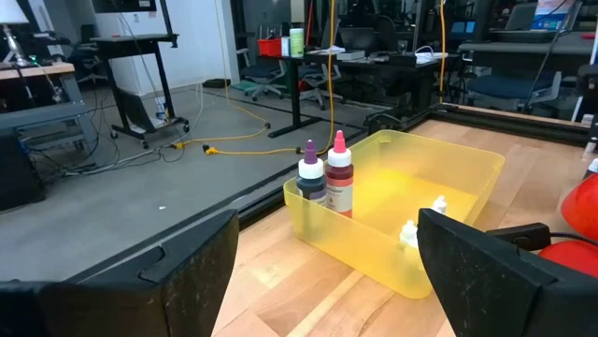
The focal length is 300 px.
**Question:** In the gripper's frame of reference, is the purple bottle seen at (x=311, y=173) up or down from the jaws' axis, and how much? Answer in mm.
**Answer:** In the end effector's frame, the vertical correction needed to align with the purple bottle seen at (x=311, y=173) is 61 mm down.

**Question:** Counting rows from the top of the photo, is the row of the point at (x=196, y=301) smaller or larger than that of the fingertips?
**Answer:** The row number is larger for the point at (x=196, y=301).

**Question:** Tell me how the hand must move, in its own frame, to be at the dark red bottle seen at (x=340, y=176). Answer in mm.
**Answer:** Shift 35 mm to the right, 72 mm down and 239 mm forward.

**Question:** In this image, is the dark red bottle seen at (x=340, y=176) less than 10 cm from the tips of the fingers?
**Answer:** no

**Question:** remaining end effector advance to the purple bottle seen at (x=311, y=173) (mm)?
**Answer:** 218 mm along the approach axis.

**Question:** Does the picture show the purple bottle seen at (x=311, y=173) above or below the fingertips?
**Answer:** In the picture, the purple bottle seen at (x=311, y=173) is above the fingertips.

